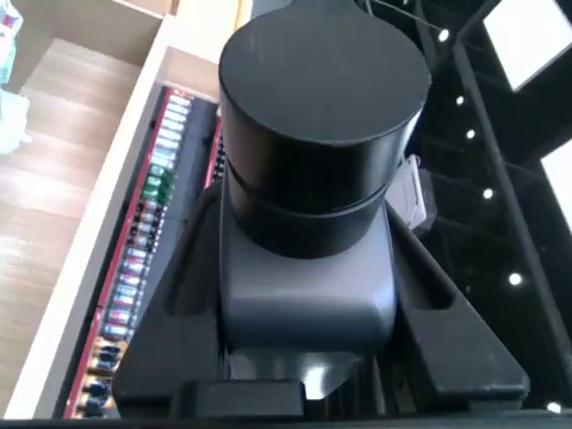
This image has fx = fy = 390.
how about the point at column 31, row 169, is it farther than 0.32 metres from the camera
Yep
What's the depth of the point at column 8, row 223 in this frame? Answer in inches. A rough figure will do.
25
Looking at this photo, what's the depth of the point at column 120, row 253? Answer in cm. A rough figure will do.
71
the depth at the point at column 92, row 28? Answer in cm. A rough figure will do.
85
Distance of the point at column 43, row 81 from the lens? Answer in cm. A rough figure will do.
80
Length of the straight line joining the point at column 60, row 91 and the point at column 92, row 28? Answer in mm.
176
